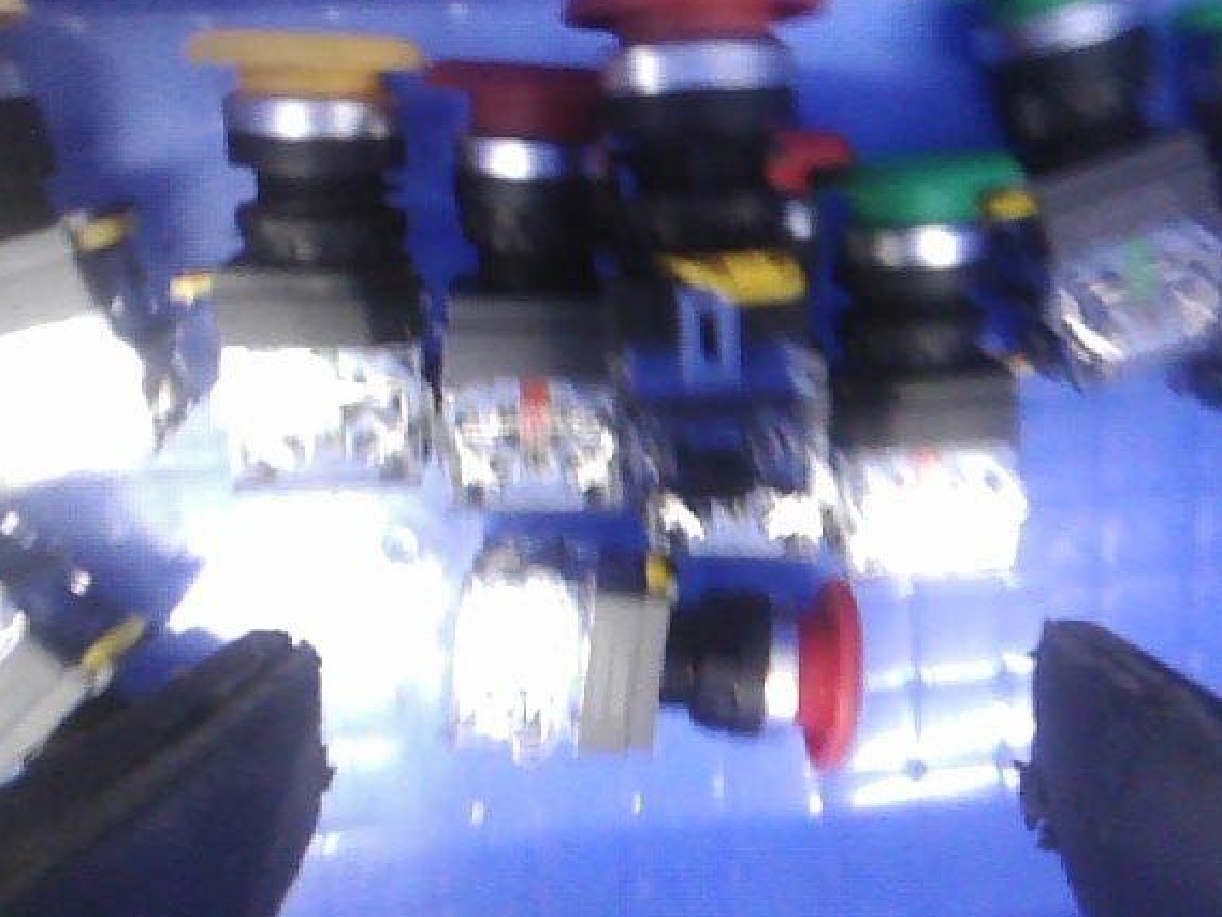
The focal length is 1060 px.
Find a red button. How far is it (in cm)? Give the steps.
Location: (830, 671)
Edge pixels: (830, 580), (830, 769)
Apparent size = 769 - 580 = 189 px
Physical size: about 3.6 cm
Depth = focal length * physical size / apparent size = 1060 * 3.6 / 189 = 20.2 cm
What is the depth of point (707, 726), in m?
0.202
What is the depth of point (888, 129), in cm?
20.6
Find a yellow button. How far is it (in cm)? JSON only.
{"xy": [303, 84], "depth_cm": 16.0}
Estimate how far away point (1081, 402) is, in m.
0.236
